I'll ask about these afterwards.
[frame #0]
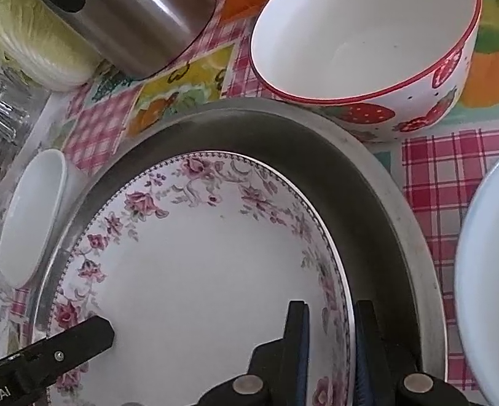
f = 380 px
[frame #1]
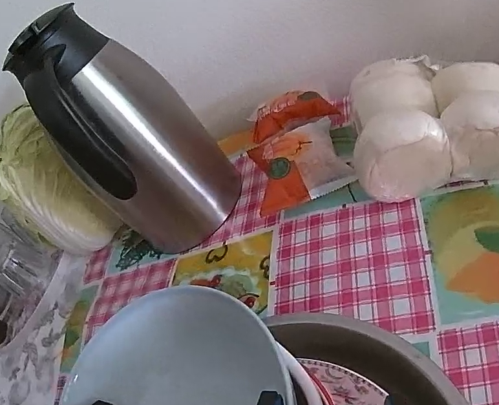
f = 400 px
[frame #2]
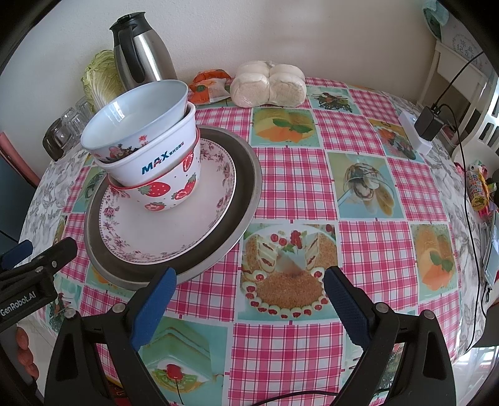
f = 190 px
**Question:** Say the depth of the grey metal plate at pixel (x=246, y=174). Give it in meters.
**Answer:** 0.195 metres

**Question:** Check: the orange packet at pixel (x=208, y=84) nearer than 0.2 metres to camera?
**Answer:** No

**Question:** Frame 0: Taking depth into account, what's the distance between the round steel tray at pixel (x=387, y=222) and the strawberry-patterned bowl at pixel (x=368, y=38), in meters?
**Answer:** 0.142 metres

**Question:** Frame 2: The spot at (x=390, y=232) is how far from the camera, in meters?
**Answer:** 0.208 metres

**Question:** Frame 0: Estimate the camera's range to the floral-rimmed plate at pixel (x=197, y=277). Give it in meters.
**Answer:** 0.178 metres

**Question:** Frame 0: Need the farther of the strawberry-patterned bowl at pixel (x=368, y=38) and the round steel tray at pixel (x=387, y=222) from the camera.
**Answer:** The strawberry-patterned bowl

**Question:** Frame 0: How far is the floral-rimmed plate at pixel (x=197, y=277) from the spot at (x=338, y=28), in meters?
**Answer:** 0.159 metres

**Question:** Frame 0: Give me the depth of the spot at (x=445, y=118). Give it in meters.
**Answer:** 0.170 metres

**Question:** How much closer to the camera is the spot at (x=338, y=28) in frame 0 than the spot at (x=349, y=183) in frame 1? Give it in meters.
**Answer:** 0.151 metres

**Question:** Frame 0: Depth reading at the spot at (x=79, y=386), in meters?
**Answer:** 0.178 metres

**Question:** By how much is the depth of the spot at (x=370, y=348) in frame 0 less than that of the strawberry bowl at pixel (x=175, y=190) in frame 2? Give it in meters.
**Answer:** 0.087 metres

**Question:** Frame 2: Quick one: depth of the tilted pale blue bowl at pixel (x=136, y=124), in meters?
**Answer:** 0.157 metres

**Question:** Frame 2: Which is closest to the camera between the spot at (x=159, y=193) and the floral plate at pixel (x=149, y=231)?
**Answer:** The spot at (x=159, y=193)

